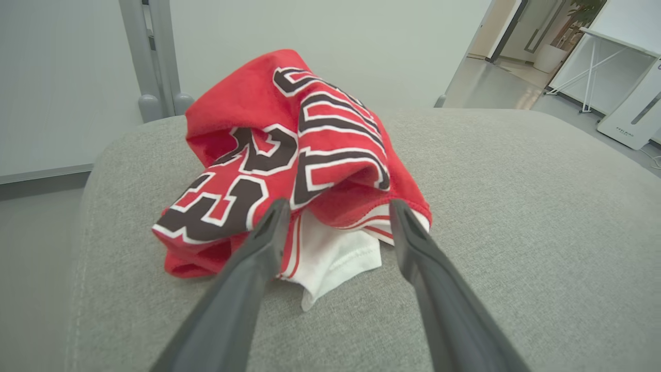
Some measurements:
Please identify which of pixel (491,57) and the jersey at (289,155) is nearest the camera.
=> the jersey at (289,155)
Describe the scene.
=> A crumpled red garment with black and white lettering and white trim lies on a grey fabric surface. Two dark gripper fingers reach in from the bottom of the view. Behind are pale panels on the left, and a doorway, a plant and white furniture at the upper right.
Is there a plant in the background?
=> Yes, at the top right.
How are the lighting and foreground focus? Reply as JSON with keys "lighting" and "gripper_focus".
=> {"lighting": "bright and even", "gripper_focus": "blurry"}
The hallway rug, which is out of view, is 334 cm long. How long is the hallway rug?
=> The hallway rug is 334 cm long.
